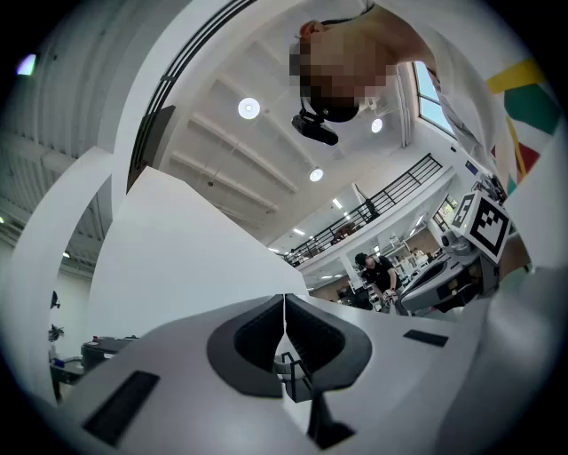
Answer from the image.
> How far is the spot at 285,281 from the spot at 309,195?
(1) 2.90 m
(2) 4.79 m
2
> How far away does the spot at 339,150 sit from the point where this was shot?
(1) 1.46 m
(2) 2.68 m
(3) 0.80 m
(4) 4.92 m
4
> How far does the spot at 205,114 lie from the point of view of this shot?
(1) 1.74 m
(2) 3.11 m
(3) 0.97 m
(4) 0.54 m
2
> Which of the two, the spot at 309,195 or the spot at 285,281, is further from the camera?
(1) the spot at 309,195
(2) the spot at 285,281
1
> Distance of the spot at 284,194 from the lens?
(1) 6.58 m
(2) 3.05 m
1
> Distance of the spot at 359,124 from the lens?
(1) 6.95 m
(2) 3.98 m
2
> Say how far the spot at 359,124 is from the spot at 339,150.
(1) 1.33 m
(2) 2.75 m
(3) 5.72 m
1
